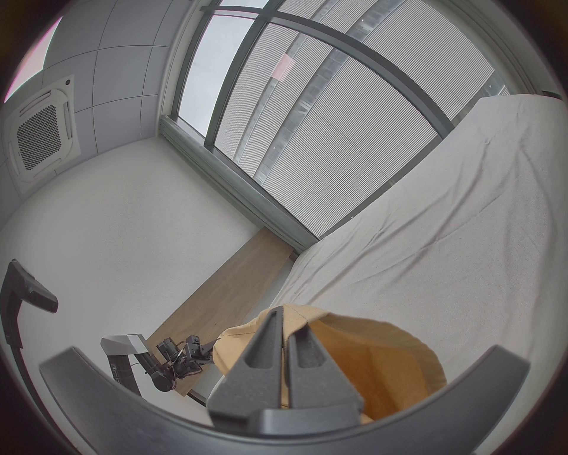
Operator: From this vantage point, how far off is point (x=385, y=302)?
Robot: It's about 34.3 cm away.
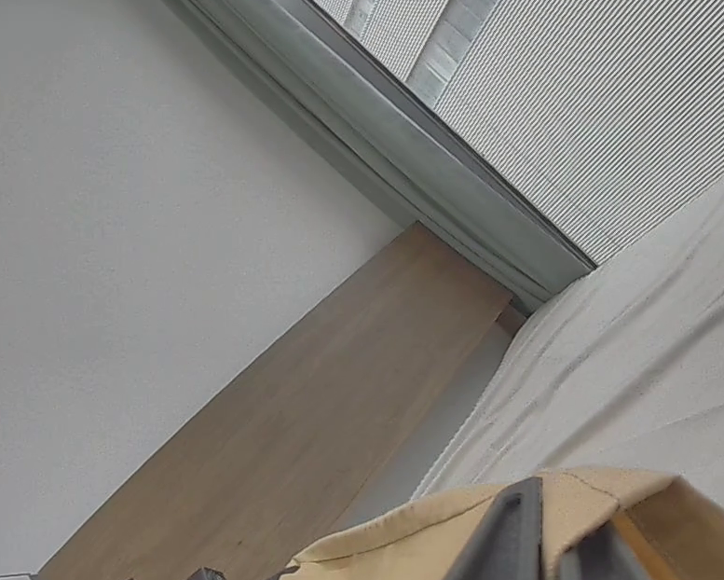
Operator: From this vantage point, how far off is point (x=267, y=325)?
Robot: It's about 131.4 cm away.
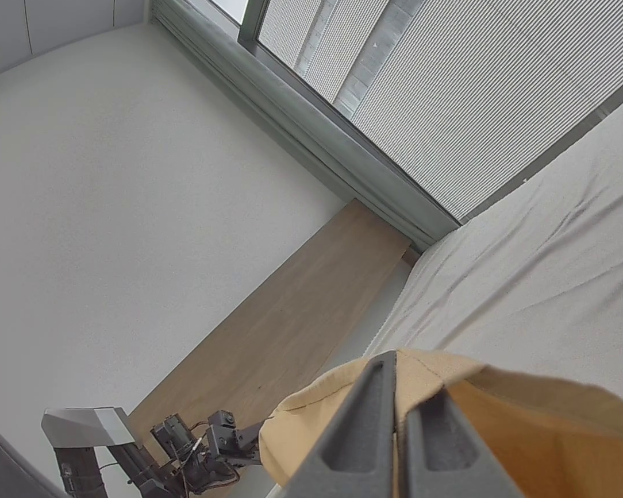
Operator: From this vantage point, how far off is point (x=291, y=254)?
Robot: It's about 132.0 cm away.
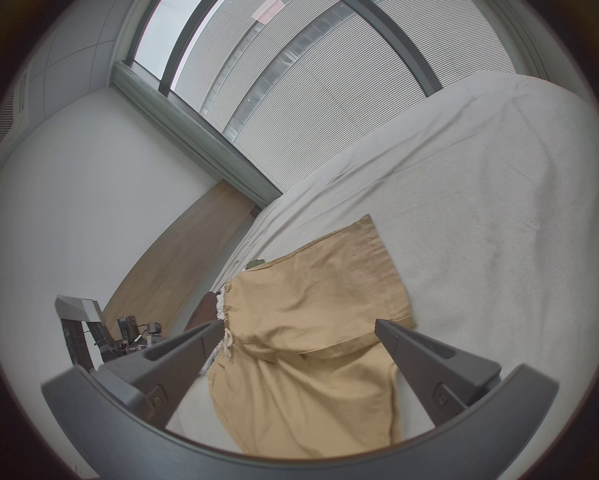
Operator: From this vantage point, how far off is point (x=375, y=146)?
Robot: It's about 54.9 cm away.
